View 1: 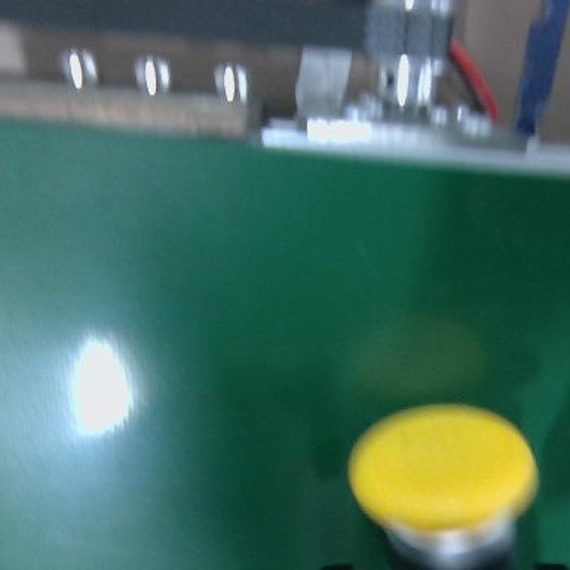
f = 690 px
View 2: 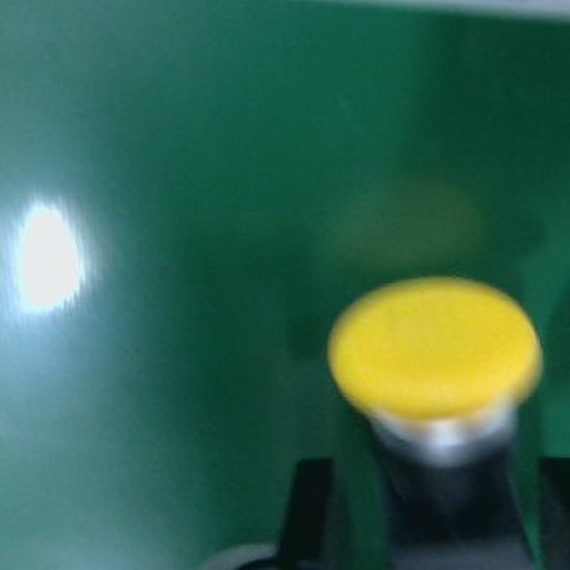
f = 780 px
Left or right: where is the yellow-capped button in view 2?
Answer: right
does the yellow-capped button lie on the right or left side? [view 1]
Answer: right
